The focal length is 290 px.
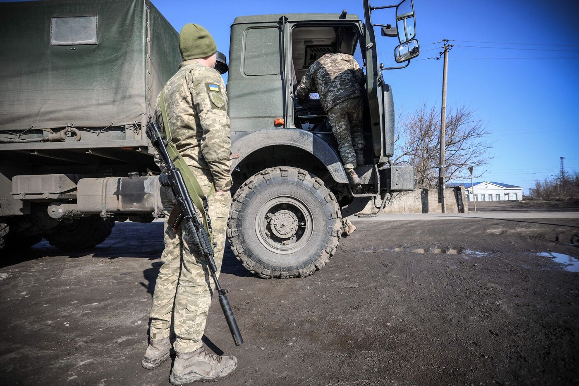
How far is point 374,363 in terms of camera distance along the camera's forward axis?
164 centimetres

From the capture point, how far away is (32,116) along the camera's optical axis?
3330 millimetres

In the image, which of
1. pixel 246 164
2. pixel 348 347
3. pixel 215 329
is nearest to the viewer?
pixel 348 347

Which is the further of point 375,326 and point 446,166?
point 446,166

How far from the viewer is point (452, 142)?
18.3 meters

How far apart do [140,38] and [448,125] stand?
19345 millimetres

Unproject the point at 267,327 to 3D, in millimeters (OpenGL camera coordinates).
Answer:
(-165, -1001, -2133)

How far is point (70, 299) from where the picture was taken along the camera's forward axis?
9.45 feet

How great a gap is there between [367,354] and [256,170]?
103 inches

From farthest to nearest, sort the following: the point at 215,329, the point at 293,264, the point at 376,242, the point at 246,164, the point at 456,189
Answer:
the point at 456,189, the point at 376,242, the point at 246,164, the point at 293,264, the point at 215,329

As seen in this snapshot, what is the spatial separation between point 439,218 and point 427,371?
31.4 feet

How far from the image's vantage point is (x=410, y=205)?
14.3 m

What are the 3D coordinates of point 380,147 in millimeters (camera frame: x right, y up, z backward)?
(991, 499, -3113)

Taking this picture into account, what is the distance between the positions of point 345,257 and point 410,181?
1514mm

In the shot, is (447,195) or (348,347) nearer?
(348,347)

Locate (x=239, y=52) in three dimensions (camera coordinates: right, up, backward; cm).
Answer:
(-61, 171, -348)

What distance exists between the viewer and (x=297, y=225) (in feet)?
10.7

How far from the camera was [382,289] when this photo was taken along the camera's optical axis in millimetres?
2799

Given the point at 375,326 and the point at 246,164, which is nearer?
the point at 375,326

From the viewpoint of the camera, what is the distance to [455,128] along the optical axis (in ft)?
60.2

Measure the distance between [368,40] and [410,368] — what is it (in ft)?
9.12

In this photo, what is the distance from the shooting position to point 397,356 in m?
1.70

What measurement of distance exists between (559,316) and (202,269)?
2.56m
